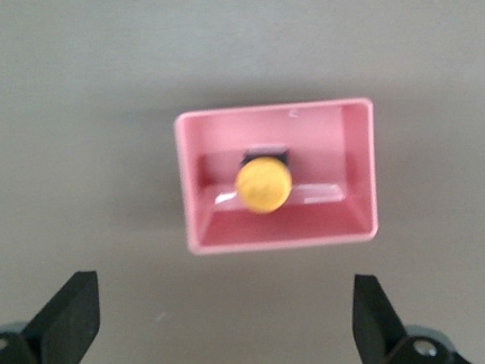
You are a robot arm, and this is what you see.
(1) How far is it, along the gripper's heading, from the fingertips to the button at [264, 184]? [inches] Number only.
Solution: 6.0
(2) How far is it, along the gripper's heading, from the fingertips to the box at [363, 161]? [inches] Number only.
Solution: 7.5
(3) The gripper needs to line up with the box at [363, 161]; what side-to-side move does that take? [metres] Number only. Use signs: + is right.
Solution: 0.097
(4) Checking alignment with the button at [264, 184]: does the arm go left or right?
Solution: right
